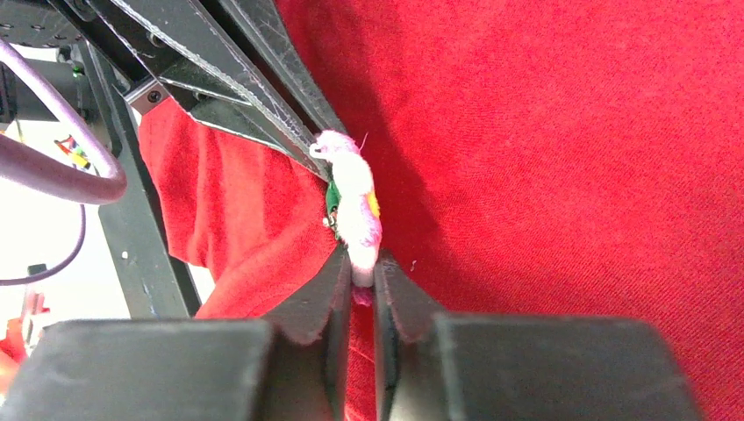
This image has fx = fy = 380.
To reach the brooch @ x=358, y=202, the dark-red T-shirt @ x=544, y=132 would have to move horizontally in the image, toward the left.
the on-screen vertical direction for getting the brooch @ x=358, y=202 to the dark-red T-shirt @ x=544, y=132 is up
